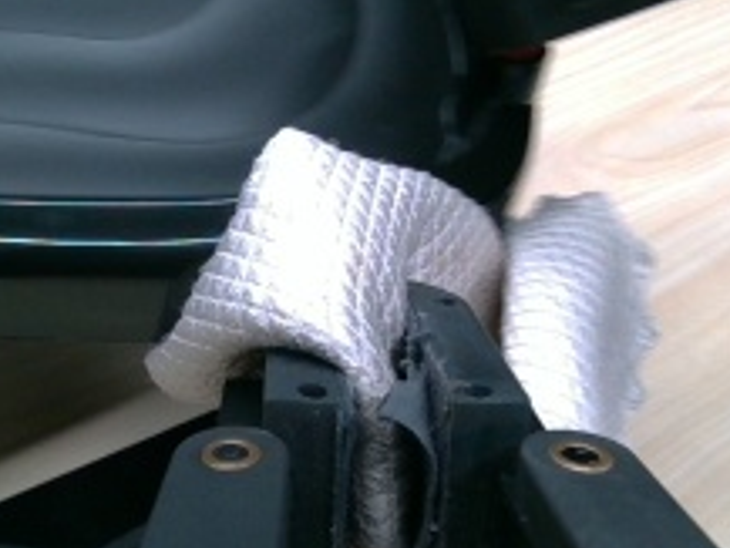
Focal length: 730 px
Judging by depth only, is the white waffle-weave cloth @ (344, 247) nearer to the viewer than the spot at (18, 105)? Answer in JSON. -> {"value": true}
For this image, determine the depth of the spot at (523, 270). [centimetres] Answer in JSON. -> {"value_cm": 13.1}
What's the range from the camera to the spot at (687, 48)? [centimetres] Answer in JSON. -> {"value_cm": 41.3}
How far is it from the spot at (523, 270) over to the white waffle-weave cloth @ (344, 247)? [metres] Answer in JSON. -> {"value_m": 0.049}
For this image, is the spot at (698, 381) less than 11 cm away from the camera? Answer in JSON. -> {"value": false}
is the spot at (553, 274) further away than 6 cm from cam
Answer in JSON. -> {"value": true}
